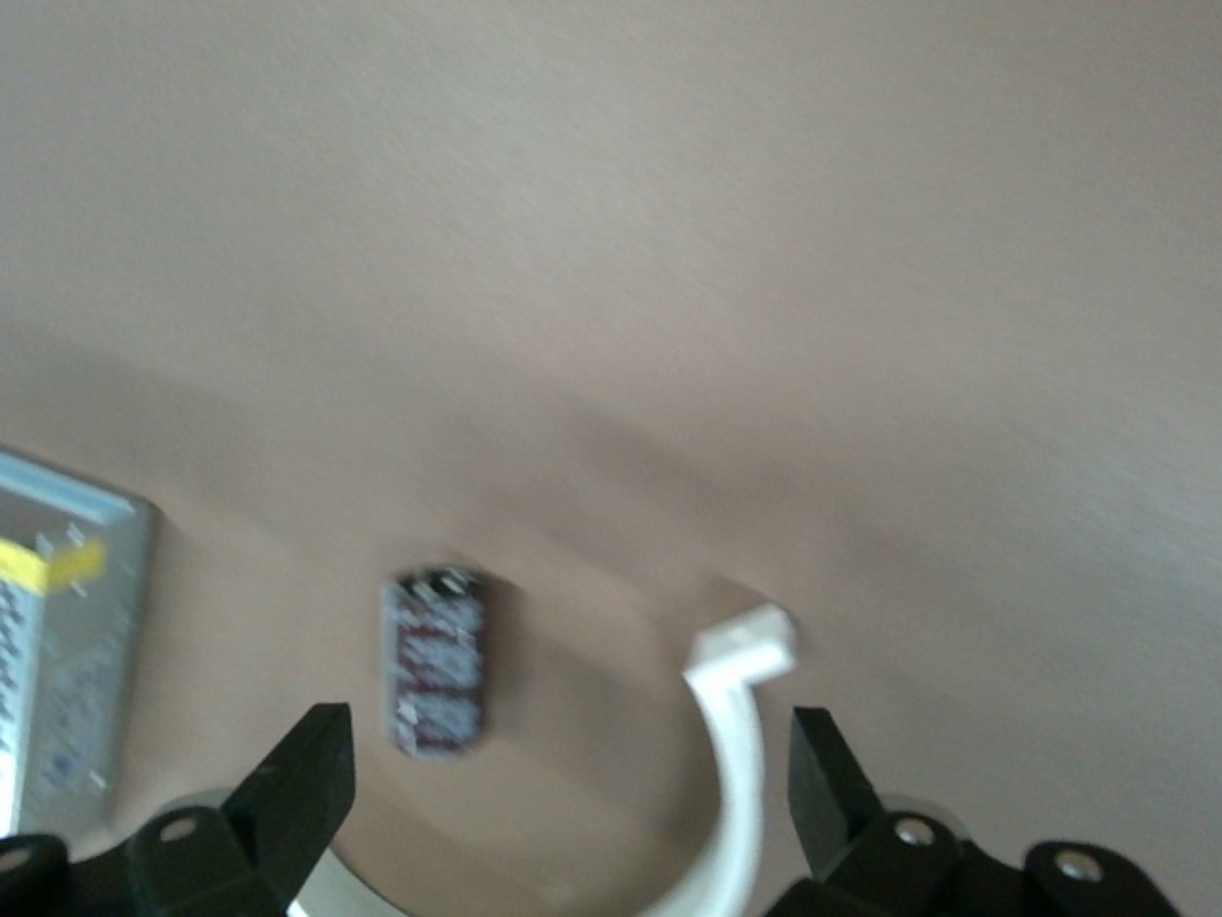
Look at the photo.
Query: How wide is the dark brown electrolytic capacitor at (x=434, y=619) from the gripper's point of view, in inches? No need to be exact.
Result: 1 in
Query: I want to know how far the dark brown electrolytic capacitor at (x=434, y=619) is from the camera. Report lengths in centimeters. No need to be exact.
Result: 20 cm
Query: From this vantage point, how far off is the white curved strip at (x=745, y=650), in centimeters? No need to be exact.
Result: 19 cm
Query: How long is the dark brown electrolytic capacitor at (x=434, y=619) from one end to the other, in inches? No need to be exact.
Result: 2 in
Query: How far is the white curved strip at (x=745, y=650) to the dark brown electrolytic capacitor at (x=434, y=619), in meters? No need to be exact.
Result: 0.08 m
